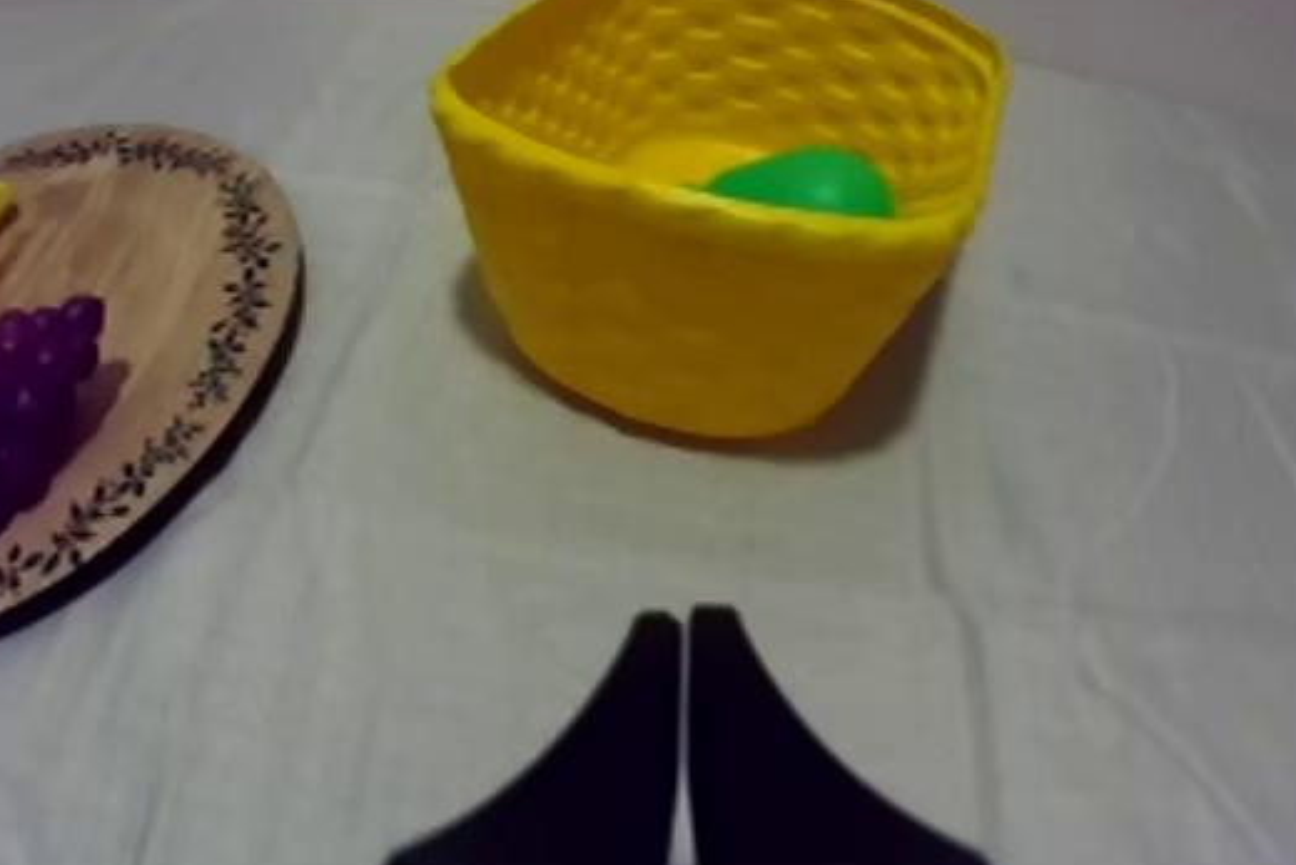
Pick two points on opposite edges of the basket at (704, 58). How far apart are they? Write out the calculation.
Physical size ≈ 16.2 cm
Edge pixels: (436, 118), (956, 248)
Size in pixels = √((956 − 436)² + (248 − 118)²) = 536 px
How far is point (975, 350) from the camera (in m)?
0.40
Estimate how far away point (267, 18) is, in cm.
53.7
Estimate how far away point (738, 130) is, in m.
0.47
